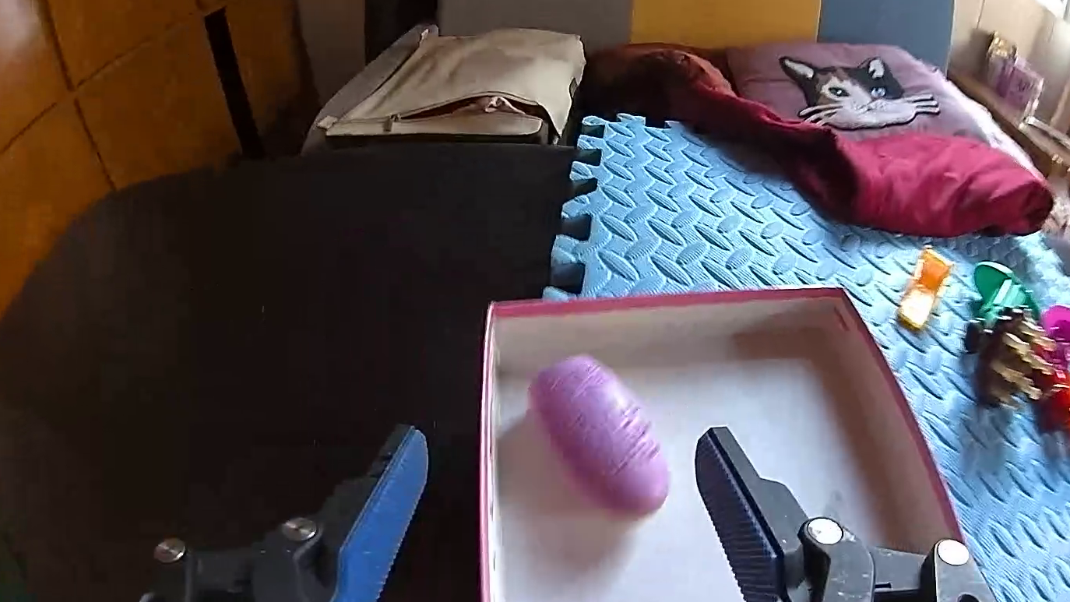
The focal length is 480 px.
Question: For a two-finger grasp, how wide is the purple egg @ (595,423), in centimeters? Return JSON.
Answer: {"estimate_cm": 3.5}

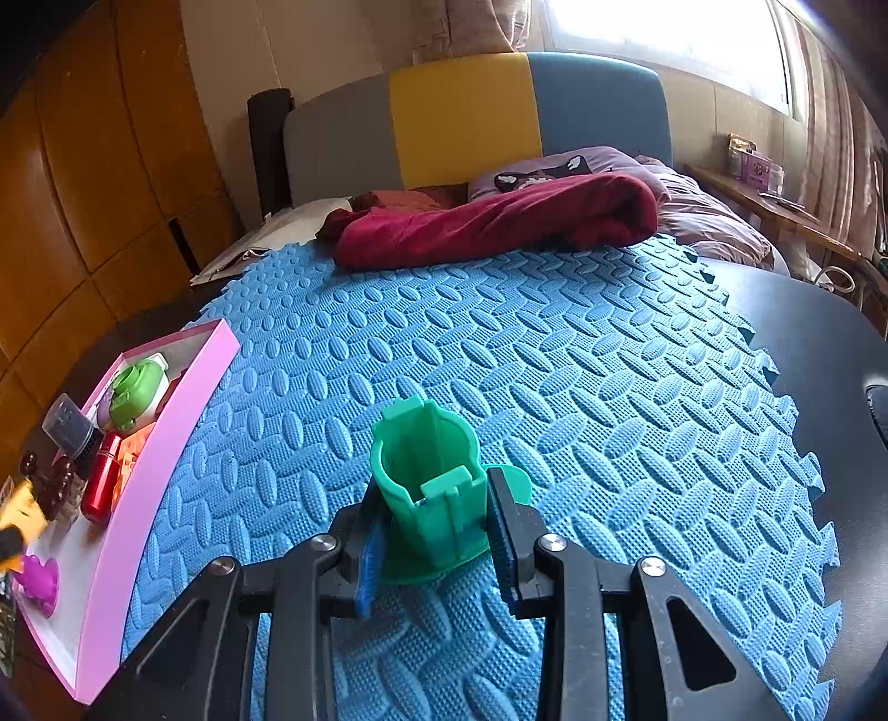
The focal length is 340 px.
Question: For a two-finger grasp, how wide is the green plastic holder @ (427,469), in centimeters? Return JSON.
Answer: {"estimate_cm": 2.8}

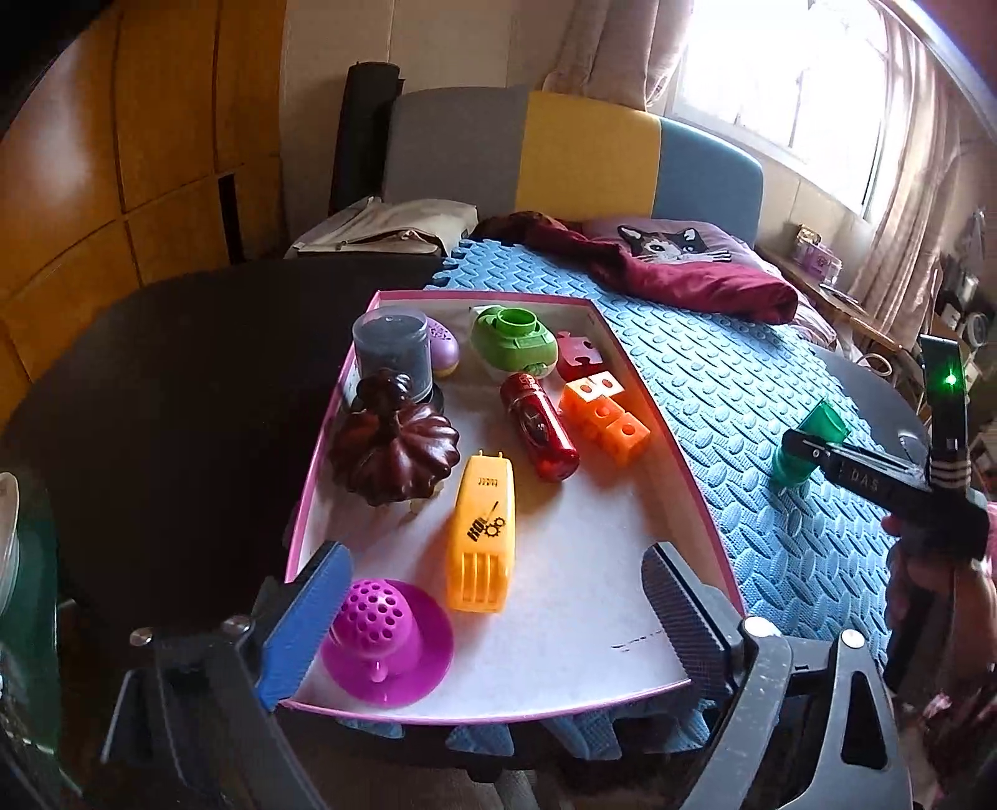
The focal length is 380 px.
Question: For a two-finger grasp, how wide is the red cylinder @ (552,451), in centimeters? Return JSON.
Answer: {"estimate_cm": 2.4}

